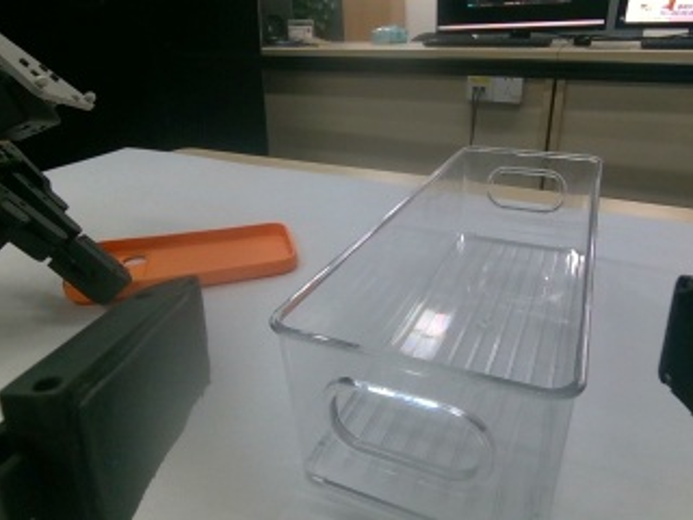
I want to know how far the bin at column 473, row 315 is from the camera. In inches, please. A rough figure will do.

11 inches.

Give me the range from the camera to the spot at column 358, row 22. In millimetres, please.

3217 millimetres.

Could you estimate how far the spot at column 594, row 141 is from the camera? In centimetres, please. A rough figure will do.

138 centimetres.

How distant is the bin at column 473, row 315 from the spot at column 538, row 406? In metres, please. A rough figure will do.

0.16 metres.

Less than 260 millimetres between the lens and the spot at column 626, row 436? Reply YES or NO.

YES.

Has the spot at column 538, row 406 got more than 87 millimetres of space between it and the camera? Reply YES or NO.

YES.

